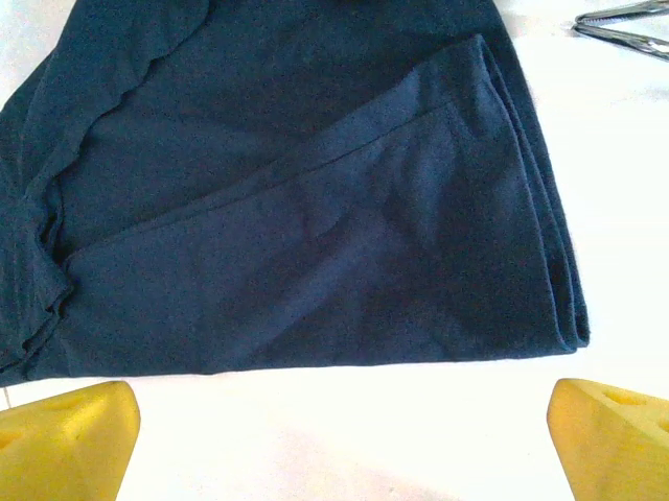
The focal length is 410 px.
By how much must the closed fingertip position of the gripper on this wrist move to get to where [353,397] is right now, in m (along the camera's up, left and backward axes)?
(-0.045, -0.009, -0.129)

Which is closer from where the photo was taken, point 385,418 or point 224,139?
point 385,418

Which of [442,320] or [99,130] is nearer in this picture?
[442,320]

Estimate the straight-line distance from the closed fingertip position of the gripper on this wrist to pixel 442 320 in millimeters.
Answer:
104

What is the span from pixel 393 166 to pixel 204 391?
0.213 metres

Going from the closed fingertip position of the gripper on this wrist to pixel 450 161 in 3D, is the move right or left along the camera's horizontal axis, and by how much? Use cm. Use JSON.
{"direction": "right", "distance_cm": 4.7}

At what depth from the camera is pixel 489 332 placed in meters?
0.175

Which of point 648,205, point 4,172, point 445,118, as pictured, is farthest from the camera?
point 4,172

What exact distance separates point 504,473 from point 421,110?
0.543ft

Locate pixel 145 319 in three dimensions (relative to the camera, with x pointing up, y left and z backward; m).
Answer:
(-0.054, 0.145, -0.313)

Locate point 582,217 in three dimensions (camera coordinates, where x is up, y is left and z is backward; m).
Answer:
(0.012, -0.094, -0.154)

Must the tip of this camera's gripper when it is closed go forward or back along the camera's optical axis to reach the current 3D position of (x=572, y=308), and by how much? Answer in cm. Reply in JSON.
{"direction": "forward", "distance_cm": 6.1}

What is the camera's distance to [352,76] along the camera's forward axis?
19.5 centimetres

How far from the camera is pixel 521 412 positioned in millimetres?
176

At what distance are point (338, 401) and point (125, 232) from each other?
205 mm

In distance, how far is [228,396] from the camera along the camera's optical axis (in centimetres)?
28.0

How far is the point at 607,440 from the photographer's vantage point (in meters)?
0.075

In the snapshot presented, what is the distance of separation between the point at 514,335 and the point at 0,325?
20.07 inches

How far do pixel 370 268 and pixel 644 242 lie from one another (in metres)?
0.110

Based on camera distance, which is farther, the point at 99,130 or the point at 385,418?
the point at 99,130

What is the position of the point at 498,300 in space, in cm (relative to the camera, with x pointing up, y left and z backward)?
(-2.1, -6.8, -17.1)

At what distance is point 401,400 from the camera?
0.207 m

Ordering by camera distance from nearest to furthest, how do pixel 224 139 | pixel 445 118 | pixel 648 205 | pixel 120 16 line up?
pixel 648 205, pixel 445 118, pixel 224 139, pixel 120 16

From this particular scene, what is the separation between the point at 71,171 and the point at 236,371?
0.225 meters

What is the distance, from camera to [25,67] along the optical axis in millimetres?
374

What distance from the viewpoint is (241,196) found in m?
0.243

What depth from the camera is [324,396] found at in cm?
23.4
